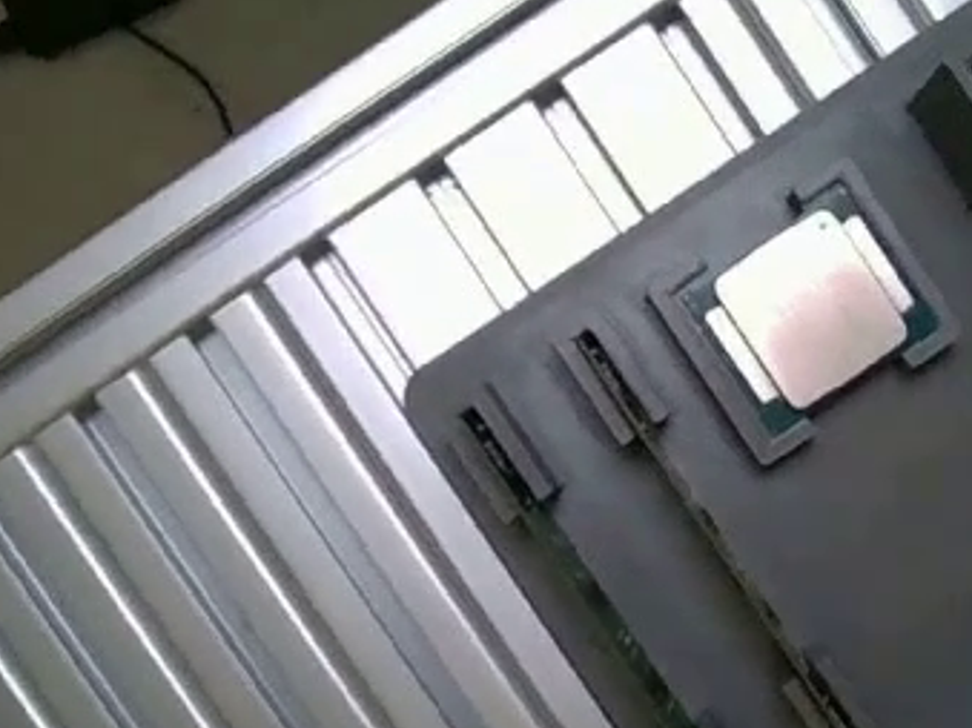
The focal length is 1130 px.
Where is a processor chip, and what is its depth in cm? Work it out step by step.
Pixel: (815, 308)
Opposite edges: (734, 360), (888, 260)
Span in pixels = √((888 - 734)² + (360 - 260)²) = 184 px
Physical span ≈ 4.9 cm
Depth = focal length · physical span / span in pixels = 1130 · 4.9 / 184 = 30.1 cm
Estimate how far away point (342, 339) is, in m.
0.32
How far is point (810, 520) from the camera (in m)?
0.31
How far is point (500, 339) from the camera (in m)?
0.32
